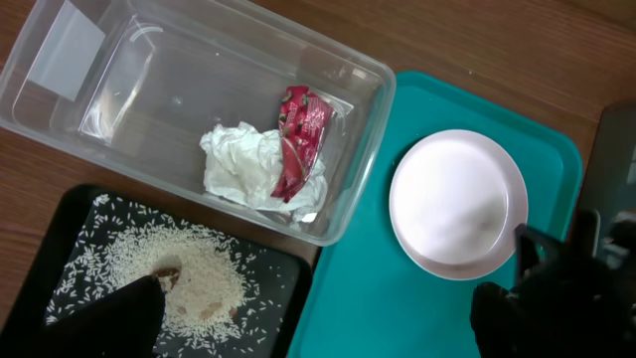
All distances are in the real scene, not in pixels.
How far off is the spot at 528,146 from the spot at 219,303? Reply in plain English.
It's about 44.9 centimetres.
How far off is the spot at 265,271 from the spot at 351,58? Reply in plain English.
It's about 25.4 centimetres.
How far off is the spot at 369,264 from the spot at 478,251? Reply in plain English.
It's about 14.6 centimetres.
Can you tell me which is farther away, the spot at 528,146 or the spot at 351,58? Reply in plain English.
The spot at 528,146 is farther.
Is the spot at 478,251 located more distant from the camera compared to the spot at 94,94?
Yes.
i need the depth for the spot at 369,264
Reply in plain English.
39.8 centimetres, roughly.
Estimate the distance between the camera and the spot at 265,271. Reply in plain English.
Depth: 38.0 centimetres.
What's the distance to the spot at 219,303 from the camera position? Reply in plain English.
The spot at 219,303 sits about 36.9 centimetres away.
